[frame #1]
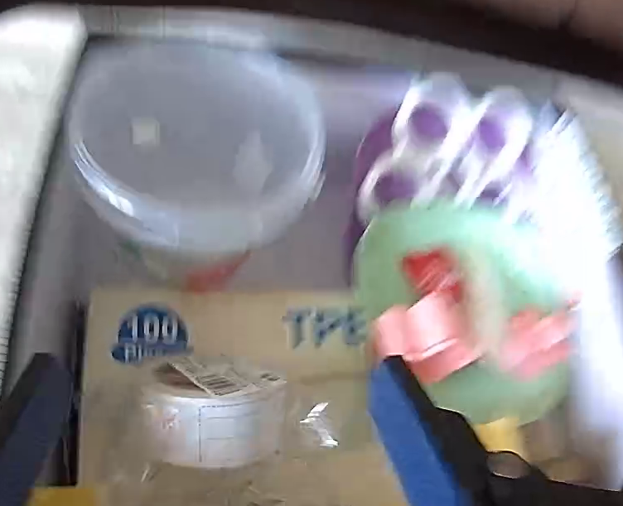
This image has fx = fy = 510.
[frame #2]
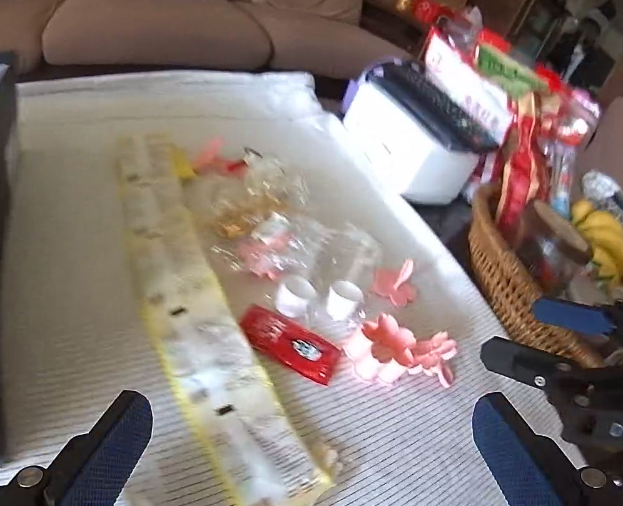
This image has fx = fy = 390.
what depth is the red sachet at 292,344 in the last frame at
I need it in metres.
0.268 meters.

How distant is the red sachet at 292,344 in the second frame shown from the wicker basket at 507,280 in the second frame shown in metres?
0.224 meters.

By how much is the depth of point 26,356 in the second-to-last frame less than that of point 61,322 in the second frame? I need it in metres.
0.067 meters.

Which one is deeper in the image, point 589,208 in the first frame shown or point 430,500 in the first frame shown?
Point 589,208 in the first frame shown.

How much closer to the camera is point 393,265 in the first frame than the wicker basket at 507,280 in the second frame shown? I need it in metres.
0.062 meters.

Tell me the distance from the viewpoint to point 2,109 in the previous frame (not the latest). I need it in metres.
0.310 meters.

